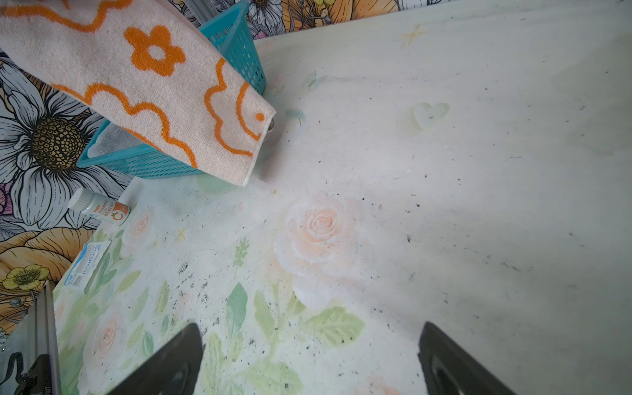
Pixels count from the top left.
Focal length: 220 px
Input: Please give distance of the spot at pixel (64, 90) from the spot at pixel (401, 280). I need it in inches.
Output: Around 13.6 inches.
Input: Please give distance of the spot at pixel (206, 169) from the spot at pixel (525, 129). I need it in inches.
Output: Around 12.1 inches.
Input: Camera distance of the spot at pixel (206, 169) in inches?
Output: Around 10.0 inches.
Input: I'm trying to figure out how much farther back the spot at pixel (261, 258) is than the spot at pixel (296, 347). Any idea in inches?
Output: Around 2.3 inches.
Input: Need depth of the spot at pixel (401, 280) from the camera. I need it in inches.
Output: Around 7.2 inches.
Input: Can you measure the spot at pixel (296, 347) to the spot at pixel (261, 258) in inches?
Output: Around 3.8 inches.
Input: Compute the depth of the spot at pixel (64, 90) in camera coordinates. I need it in inches.
Output: Around 8.2 inches.
